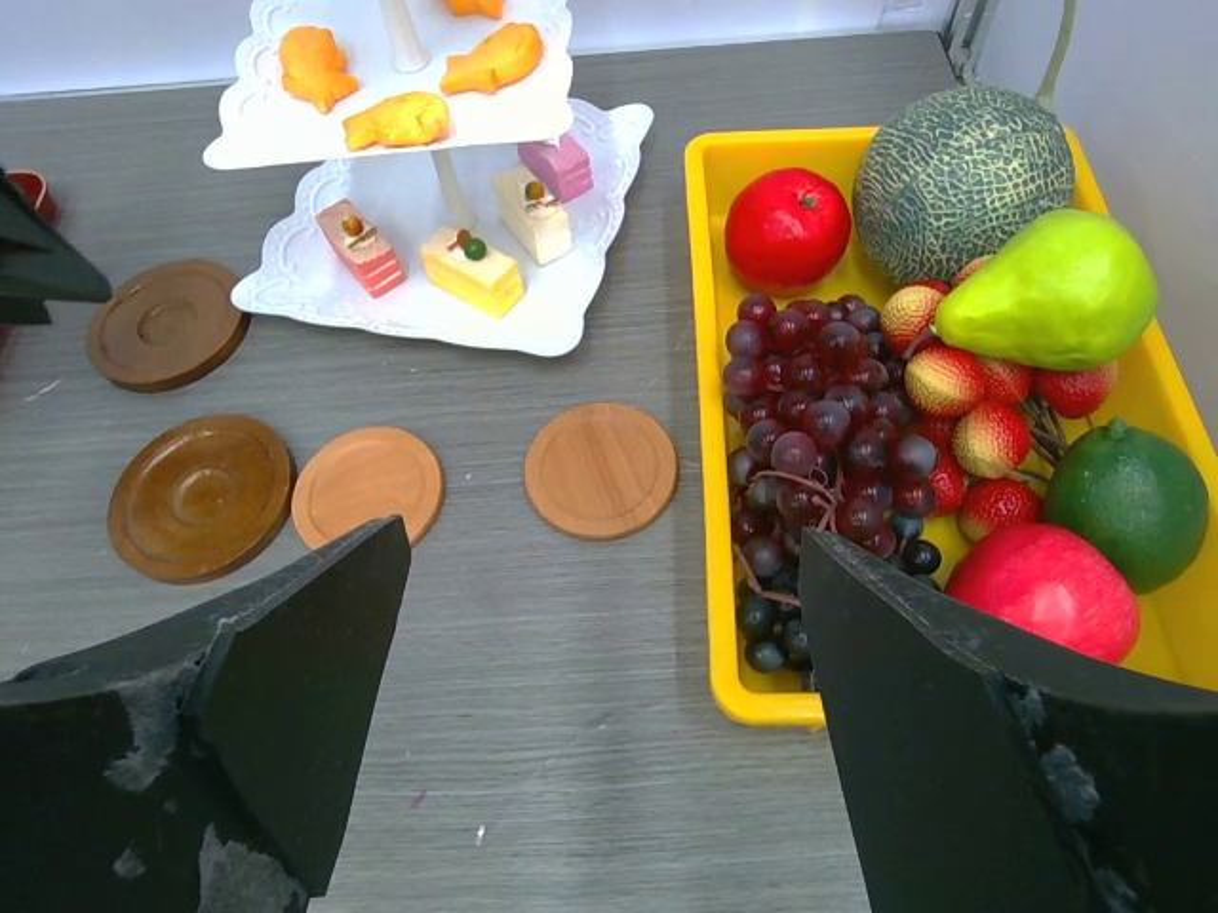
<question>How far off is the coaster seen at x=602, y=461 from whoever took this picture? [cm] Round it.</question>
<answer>Estimated at 44 cm.</answer>
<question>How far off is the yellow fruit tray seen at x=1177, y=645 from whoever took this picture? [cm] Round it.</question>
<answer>Estimated at 36 cm.</answer>
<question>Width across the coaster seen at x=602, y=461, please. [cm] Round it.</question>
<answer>It's about 9 cm across.</answer>
